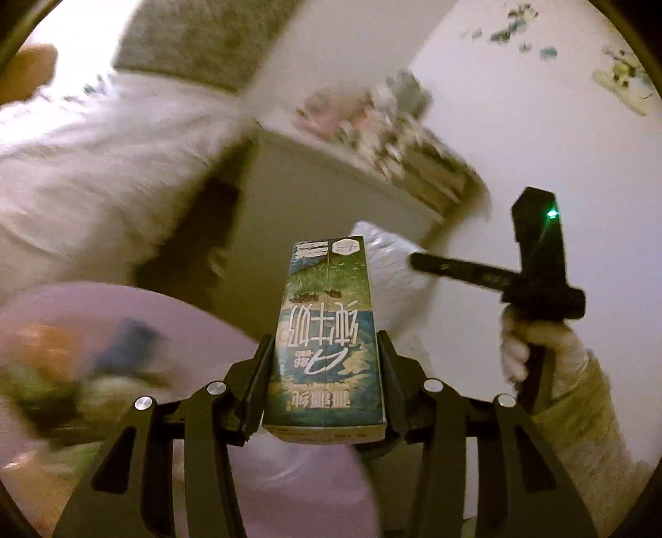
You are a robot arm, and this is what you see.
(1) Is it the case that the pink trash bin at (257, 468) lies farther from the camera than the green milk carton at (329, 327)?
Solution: Yes.
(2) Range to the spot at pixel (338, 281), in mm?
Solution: I'd say 135 mm.
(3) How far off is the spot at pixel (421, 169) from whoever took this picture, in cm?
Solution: 63.8 cm or so.
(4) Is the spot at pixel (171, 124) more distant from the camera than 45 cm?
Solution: Yes.
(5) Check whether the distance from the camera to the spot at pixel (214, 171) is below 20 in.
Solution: No.
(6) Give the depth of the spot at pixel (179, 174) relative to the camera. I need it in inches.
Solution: About 28.8 in from the camera.
